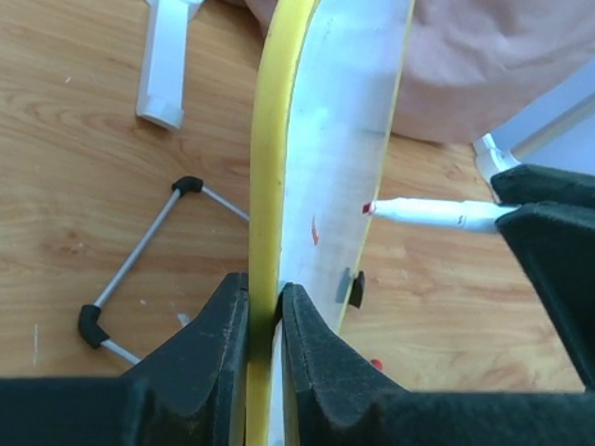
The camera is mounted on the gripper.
To bring the tool in line with the marker at (471, 215), nudge it right.
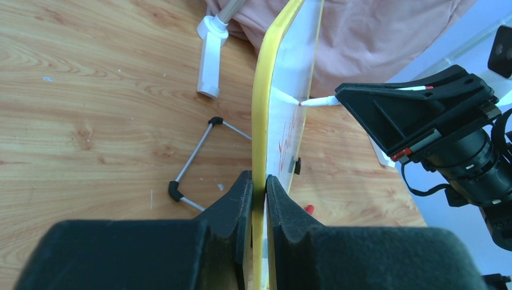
To bring the tool in line with the marker at (328, 101), nudge it right.
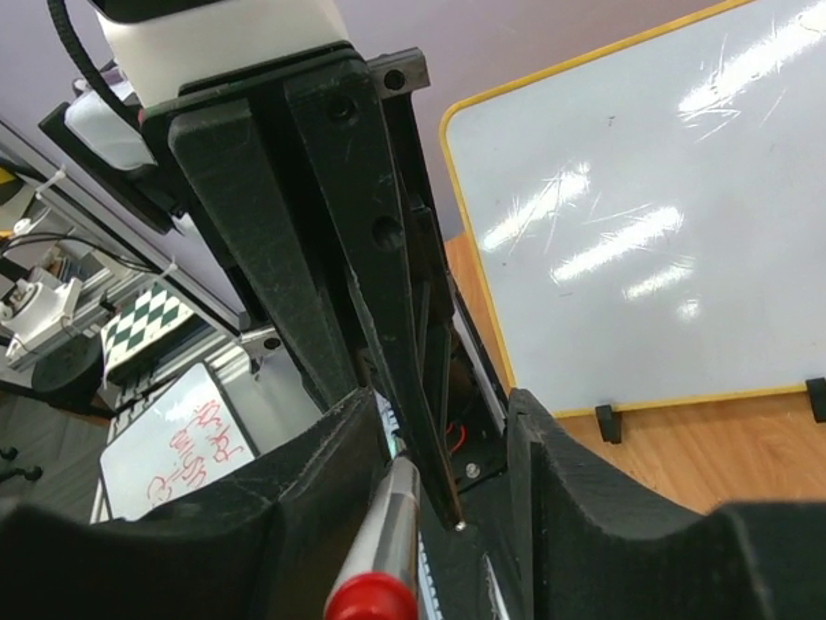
To bring the tool in line with the whiteboard at (722, 184), nudge it right.
